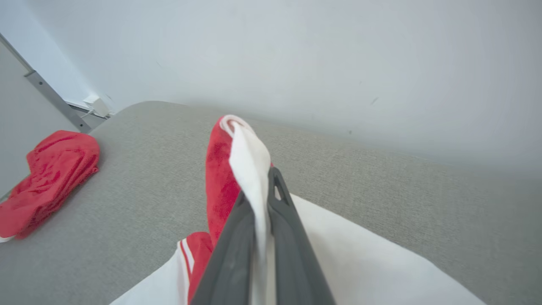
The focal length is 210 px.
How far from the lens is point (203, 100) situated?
24.12 inches

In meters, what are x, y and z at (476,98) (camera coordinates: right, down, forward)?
(0.330, -0.113, 0.320)

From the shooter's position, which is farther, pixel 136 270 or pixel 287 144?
pixel 287 144

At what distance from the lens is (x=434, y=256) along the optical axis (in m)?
0.199

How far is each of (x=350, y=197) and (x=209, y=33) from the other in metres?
0.442

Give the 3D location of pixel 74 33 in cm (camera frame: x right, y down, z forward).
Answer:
(-65.1, -44.6, 64.3)

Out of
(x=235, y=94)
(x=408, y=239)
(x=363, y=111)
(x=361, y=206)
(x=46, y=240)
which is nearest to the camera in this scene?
(x=408, y=239)

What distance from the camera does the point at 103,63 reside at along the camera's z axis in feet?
2.281

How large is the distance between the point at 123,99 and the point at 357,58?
898 millimetres

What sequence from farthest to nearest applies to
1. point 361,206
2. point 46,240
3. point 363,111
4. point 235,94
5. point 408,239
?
point 235,94, point 363,111, point 46,240, point 361,206, point 408,239

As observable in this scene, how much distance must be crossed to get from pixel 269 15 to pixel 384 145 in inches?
13.72

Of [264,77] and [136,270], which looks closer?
[136,270]

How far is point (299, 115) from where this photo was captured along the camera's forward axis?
498mm

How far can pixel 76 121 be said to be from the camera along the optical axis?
0.877m

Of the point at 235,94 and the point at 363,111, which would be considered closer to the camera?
the point at 363,111

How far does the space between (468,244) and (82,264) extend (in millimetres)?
446

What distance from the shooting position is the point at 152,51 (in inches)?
21.81

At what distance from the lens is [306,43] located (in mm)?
373

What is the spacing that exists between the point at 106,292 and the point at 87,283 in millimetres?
35

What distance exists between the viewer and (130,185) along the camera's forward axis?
31.4cm

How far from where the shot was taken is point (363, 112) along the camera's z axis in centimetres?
42.5

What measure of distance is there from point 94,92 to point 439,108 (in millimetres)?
1227

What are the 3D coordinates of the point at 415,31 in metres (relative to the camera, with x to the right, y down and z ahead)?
(0.211, -0.202, 0.295)
